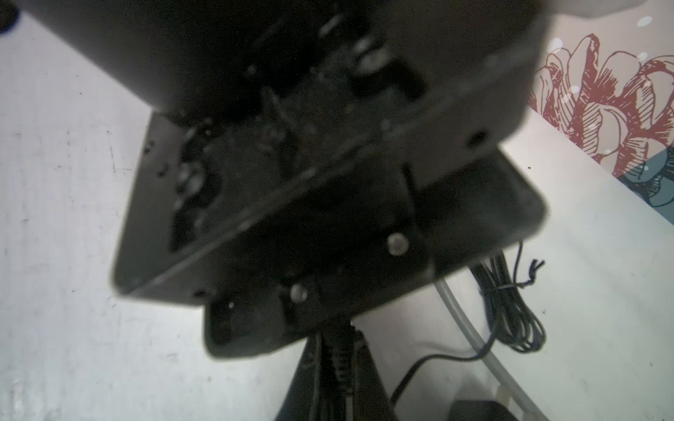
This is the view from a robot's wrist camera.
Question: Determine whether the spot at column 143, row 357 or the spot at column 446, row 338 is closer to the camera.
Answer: The spot at column 143, row 357.

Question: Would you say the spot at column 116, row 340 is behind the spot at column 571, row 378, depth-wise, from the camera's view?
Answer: nope

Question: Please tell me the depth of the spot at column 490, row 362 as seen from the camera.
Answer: About 11.8 cm from the camera.

